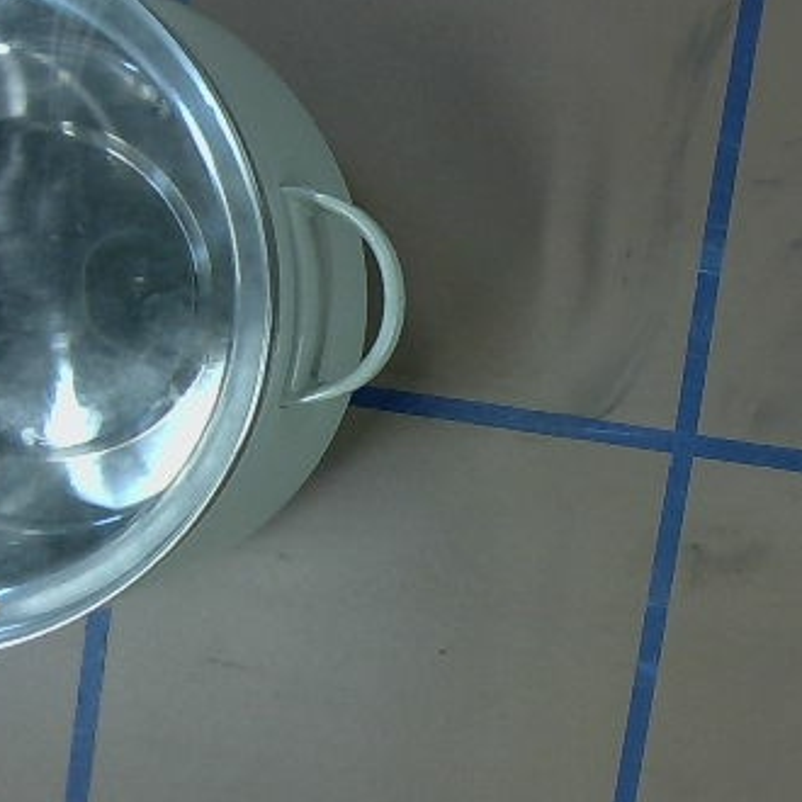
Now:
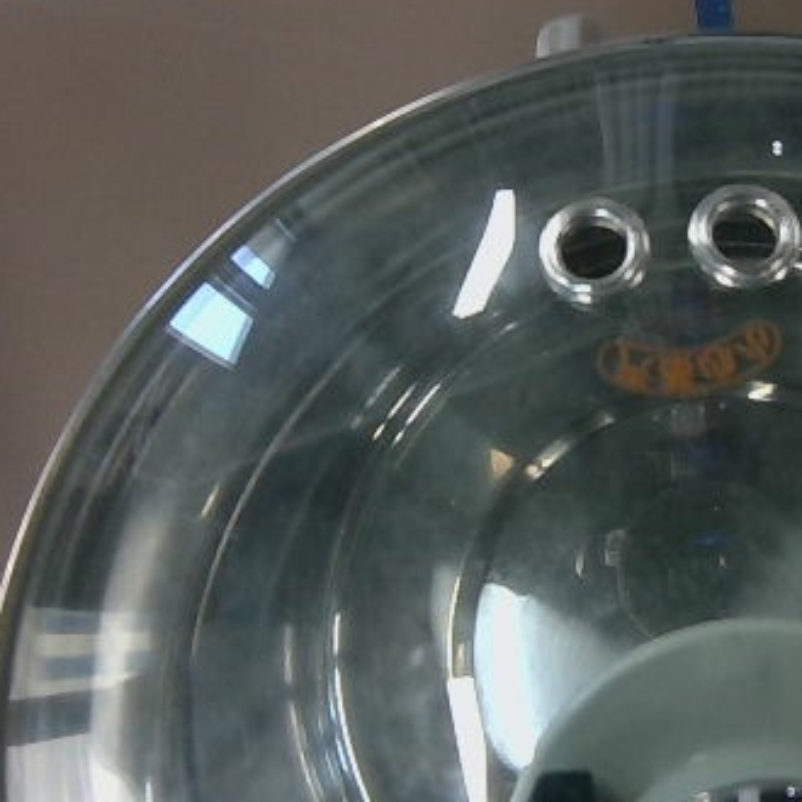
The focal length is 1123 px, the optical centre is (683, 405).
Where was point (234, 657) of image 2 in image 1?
out of view
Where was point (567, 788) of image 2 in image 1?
moved
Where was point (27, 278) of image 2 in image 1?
out of view
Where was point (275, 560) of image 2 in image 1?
out of view
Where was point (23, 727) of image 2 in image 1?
out of view
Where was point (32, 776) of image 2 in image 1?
out of view
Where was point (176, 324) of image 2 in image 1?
out of view
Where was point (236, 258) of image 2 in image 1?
out of view
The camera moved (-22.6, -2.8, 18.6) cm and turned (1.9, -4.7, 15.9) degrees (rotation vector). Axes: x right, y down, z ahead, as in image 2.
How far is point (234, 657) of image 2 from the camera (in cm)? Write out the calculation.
In image 1: out of view, so can't triangulate
Depth ≈ 21.8 cm
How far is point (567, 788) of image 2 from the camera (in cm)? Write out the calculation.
In image 1: it moved, so can't triangulate
Depth ≈ 14.8 cm
